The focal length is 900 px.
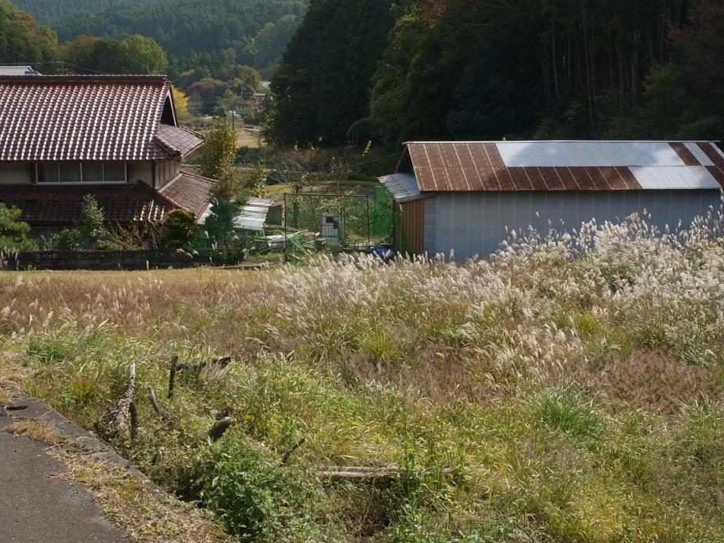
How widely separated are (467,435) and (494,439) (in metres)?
0.21

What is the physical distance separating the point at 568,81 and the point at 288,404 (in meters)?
35.7

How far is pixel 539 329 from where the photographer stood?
980 cm

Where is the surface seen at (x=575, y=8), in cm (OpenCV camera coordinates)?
(893, -1100, 3710)

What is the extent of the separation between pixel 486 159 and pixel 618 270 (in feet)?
32.0

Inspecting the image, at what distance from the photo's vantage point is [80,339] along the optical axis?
9114 millimetres

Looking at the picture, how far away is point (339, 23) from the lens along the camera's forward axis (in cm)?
5822

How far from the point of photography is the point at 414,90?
4466 cm

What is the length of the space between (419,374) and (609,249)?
519cm

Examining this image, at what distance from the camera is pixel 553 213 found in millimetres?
21171

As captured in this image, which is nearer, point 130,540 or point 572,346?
point 130,540

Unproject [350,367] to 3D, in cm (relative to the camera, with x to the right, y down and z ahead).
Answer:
(-12, 98, 926)

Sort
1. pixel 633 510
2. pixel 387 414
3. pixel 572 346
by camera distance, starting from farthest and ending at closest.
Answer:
pixel 572 346 → pixel 387 414 → pixel 633 510

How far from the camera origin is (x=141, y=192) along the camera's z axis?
26912mm

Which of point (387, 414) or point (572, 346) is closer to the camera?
point (387, 414)

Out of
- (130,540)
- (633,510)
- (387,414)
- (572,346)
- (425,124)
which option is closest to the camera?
(130,540)

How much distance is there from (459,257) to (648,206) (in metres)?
4.66

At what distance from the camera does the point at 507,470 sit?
637cm

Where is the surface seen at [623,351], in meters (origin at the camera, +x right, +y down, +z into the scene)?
(2.75, 0.83, 9.54)

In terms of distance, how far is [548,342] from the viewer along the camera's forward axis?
30.0ft

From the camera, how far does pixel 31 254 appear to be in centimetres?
2196

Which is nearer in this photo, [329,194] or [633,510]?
[633,510]

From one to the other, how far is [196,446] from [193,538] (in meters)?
1.28
